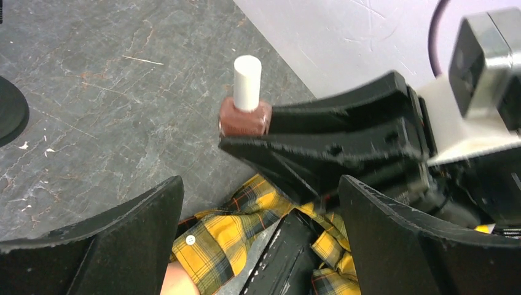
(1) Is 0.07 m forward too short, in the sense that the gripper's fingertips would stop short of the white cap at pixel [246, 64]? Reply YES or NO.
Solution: NO
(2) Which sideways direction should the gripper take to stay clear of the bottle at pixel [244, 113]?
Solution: right
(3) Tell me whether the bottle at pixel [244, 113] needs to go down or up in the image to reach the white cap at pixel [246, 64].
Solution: up
